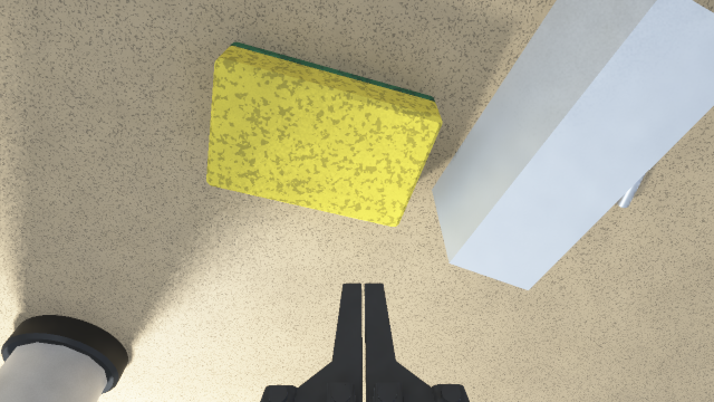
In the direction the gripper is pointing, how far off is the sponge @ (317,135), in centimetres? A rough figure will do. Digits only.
9
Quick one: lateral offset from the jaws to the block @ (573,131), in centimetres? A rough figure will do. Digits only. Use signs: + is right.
+8
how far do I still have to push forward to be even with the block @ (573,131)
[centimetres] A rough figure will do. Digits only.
5
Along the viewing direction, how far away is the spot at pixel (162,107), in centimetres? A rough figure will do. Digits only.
22
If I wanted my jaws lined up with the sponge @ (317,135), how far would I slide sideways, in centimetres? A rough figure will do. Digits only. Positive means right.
-2
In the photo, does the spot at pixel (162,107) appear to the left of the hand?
yes
